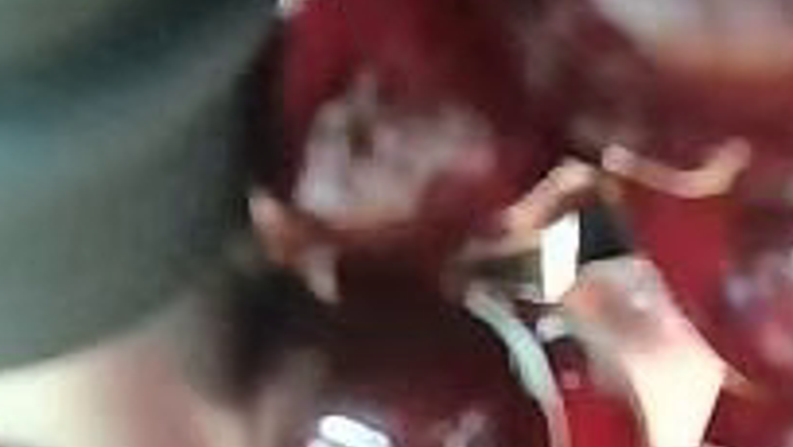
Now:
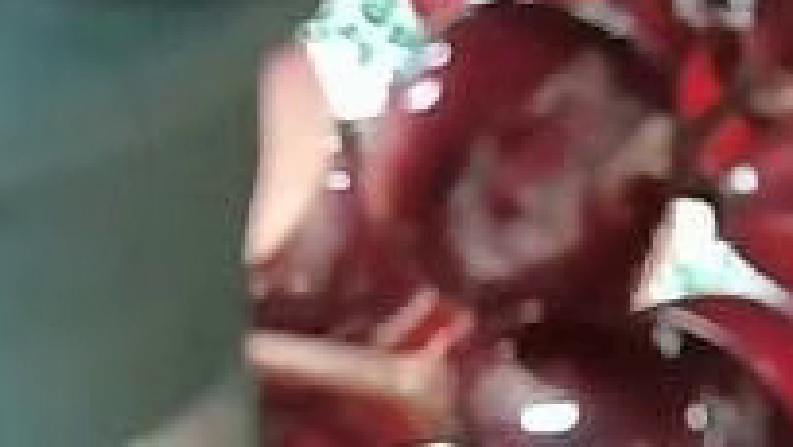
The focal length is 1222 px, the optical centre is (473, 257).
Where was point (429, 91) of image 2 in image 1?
moved
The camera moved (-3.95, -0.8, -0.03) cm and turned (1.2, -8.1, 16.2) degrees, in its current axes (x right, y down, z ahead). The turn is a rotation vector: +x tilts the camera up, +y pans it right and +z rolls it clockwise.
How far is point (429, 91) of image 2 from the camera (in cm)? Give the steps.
Same point in image 1: it moved, so can't triangulate
Depth by eye ≈ 10.9 cm
